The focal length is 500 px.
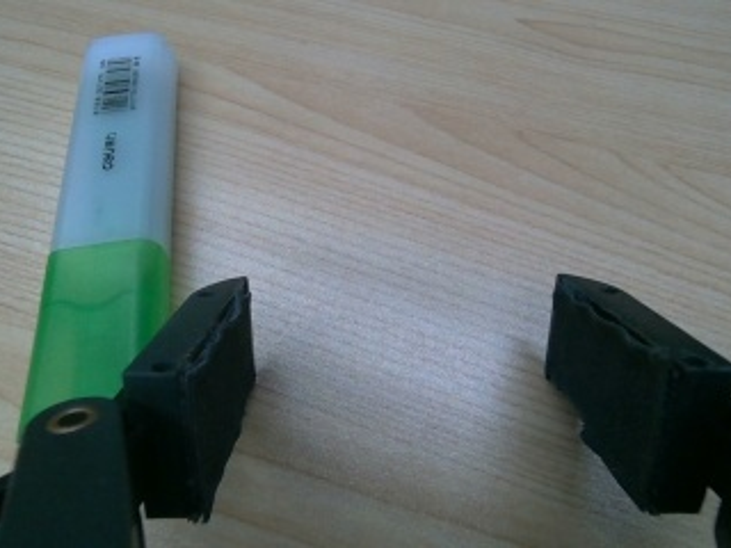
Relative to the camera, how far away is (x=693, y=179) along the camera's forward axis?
0.14m

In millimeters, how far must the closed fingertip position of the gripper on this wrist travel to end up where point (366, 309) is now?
8

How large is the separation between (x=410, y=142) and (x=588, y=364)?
0.277ft

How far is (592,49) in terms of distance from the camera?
0.16 metres

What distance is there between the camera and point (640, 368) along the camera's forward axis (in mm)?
67

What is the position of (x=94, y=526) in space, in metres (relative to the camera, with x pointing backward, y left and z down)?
(-0.046, 0.025, 0.024)

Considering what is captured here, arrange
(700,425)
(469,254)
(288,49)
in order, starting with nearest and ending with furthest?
1. (700,425)
2. (469,254)
3. (288,49)

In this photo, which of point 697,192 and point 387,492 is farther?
point 697,192

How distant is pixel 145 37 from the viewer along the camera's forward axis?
142 millimetres

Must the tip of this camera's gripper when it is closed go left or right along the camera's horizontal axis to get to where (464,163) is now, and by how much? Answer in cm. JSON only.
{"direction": "right", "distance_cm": 2.0}

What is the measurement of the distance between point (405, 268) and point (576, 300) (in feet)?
0.15

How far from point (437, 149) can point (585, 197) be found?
4.2 centimetres

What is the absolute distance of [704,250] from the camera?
0.406 feet

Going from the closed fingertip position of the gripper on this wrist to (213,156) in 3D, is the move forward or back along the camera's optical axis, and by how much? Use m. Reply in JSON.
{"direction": "forward", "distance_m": 0.026}

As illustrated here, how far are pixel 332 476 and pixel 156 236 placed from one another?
0.207 ft

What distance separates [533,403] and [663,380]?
44 mm

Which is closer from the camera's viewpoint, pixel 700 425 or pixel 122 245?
pixel 700 425

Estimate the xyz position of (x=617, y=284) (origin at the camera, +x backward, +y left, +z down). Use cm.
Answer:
(-11.9, -6.0, 0.2)

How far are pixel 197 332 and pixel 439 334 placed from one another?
5.8 centimetres

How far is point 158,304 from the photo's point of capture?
0.10m

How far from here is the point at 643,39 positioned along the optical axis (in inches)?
6.54

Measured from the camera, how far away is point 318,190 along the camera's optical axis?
0.13m

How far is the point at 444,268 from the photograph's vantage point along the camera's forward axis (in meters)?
0.12

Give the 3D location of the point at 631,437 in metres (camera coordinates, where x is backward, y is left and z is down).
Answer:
(-0.069, -0.037, 0.023)

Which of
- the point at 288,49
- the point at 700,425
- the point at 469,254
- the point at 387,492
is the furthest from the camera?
the point at 288,49

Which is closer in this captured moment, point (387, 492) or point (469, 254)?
point (387, 492)

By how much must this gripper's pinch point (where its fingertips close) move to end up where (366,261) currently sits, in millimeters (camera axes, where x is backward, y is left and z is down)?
(-9, 7, -10)
